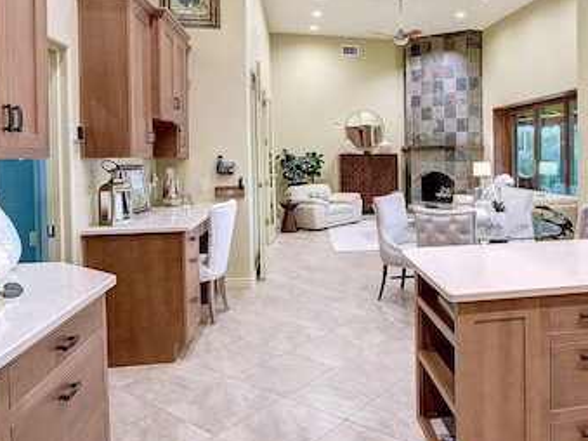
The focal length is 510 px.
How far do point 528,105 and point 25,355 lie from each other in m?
8.53

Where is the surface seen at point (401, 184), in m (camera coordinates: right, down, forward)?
(2.40, -0.79, 10.95)

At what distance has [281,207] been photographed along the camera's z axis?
1016 centimetres

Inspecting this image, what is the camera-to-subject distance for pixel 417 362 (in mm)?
2314

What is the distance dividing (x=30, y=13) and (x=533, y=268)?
87.9 inches

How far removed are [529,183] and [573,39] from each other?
282 cm

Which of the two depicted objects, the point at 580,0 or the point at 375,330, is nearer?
the point at 375,330

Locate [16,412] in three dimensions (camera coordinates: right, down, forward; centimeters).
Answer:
(-68, 48, 149)

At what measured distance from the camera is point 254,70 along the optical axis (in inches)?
233

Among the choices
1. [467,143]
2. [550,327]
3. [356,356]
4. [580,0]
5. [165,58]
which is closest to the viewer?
[550,327]

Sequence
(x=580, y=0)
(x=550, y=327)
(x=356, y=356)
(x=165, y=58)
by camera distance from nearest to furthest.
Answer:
(x=550, y=327) → (x=356, y=356) → (x=165, y=58) → (x=580, y=0)

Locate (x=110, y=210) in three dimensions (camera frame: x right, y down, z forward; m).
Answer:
(-1.19, -0.07, 3.75)

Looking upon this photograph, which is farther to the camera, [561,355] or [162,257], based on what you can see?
[162,257]

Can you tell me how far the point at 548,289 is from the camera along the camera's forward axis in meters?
1.64

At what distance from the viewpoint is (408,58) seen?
1049cm

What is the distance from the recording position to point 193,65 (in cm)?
518

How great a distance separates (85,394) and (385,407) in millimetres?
1539

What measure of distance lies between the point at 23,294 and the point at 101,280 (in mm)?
266

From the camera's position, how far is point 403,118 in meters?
10.9

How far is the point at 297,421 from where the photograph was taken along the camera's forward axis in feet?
9.01

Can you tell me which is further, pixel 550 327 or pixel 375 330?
pixel 375 330

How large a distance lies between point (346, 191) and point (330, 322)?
694 centimetres

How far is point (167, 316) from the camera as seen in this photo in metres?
3.64
